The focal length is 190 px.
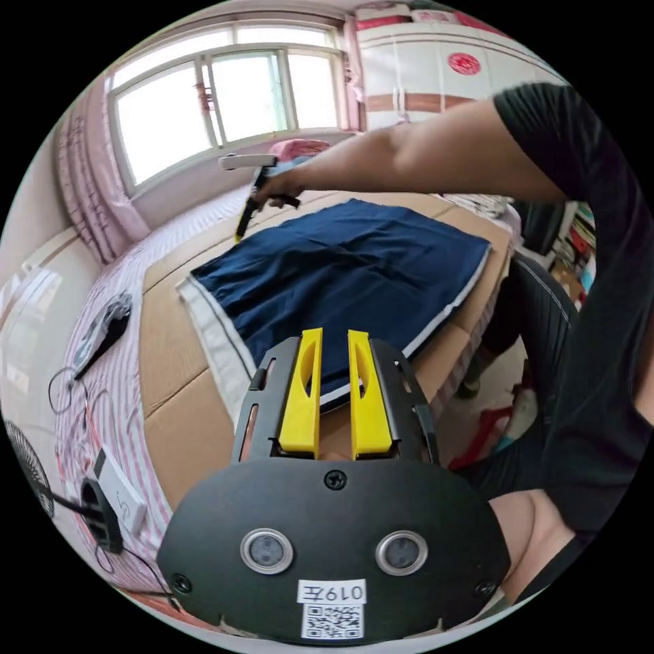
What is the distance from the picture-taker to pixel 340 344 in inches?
18.87

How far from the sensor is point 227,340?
53.2cm

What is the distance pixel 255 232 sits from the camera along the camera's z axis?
1.011 meters

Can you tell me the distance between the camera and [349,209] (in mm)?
1010

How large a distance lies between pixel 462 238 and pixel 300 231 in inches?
31.68

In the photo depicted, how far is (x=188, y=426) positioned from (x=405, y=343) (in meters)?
0.615

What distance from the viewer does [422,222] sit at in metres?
0.825

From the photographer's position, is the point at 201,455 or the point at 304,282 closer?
the point at 201,455

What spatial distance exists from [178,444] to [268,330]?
419 mm

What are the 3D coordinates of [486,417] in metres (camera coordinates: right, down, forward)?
(1.297, 0.709, 1.192)

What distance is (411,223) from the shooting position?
2.704 ft

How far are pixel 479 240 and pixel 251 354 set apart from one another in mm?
1094

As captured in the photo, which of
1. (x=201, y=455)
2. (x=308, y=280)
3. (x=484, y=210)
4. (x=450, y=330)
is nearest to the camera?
(x=201, y=455)

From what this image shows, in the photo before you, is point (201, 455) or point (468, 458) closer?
point (201, 455)

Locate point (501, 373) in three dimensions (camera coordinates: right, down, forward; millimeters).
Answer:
(1666, 397, 1408)

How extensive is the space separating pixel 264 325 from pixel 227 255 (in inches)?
22.55

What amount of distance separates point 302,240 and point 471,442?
184.0cm

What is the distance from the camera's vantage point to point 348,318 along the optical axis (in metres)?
0.523

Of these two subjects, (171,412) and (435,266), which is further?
(435,266)

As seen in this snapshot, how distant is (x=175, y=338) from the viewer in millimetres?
594

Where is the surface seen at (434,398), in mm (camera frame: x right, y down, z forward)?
(240, 151, 393)

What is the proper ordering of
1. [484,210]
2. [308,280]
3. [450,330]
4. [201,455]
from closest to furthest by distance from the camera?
1. [201,455]
2. [450,330]
3. [308,280]
4. [484,210]

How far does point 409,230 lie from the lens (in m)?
0.784
